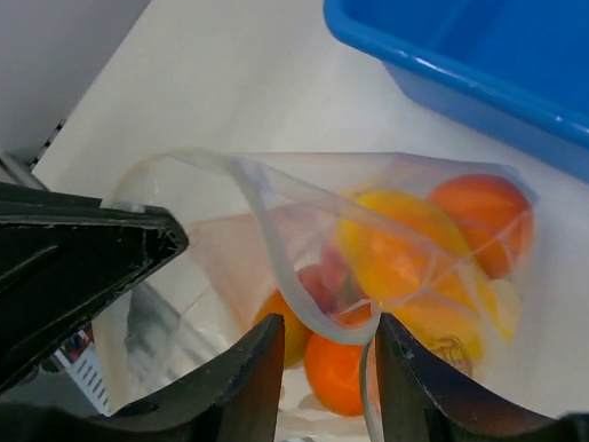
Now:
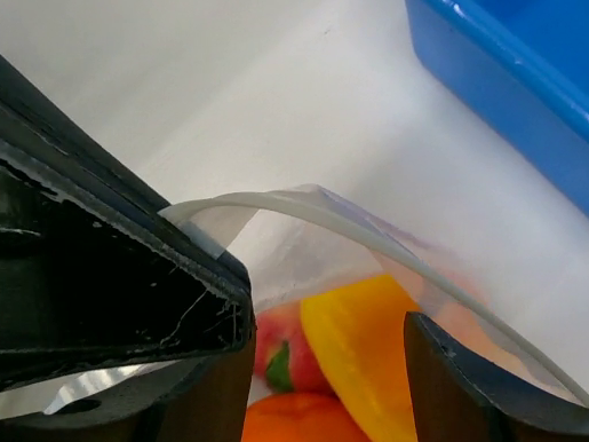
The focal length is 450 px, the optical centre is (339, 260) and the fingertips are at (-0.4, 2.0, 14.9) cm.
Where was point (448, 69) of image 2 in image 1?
[434, 101]
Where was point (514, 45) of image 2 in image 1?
[468, 74]
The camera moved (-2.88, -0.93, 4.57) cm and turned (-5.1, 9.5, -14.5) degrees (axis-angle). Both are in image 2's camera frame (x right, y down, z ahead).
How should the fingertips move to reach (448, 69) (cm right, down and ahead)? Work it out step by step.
In image 1: (434, 101)
Lens distortion: small
With the camera's turn undone = (434, 101) rotated by (5.1, -9.5, 14.5) degrees = (402, 80)
Parallax in x = 402 - 448 = -46 px
Pixels from centre = 402 - 339 = 63 px
Depth = (focal length · move right - pixels from centre · move ahead) / parallax = (450 · (-2.88) - 63 · 4.57) / (-46) = (-1296 - 287.91) / (-46) = -1583.91 / (-46) = 34.4 cm
Right of the camera ≈ 8.5 cm
Down from the camera ≈ -14.7 cm
Offset = (right, down, depth) - fingertips = (8.5, -14.7, 34.4) - (-0.4, 2.0, 14.9) = (8.9, -16.7, 19.5) cm
If I closed now, would that point be between the fingertips? no
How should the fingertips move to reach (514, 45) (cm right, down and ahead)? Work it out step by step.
In image 1: (468, 74)
Lens distortion: small
With the camera's turn undone = (468, 74) rotated by (5.1, -9.5, 14.5) degrees = (441, 64)
Parallax in x = 441 - 514 = -73 px
Pixels from centre = 441 - 339 = 102 px
Depth = (focal length · move right - pixels from centre · move ahead) / parallax = (450 · (-2.88) - 102 · 4.57) / (-73) = (-1296 - 466.14) / (-73) = -1762.14 / (-73) = 24.1 cm
Right of the camera ≈ 9.5 cm
Down from the camera ≈ -11.7 cm
Offset = (right, down, depth) - fingertips = (9.5, -11.7, 24.1) - (-0.4, 2.0, 14.9) = (9.9, -13.7, 9.2) cm
If I closed now, would that point be between the fingertips? no
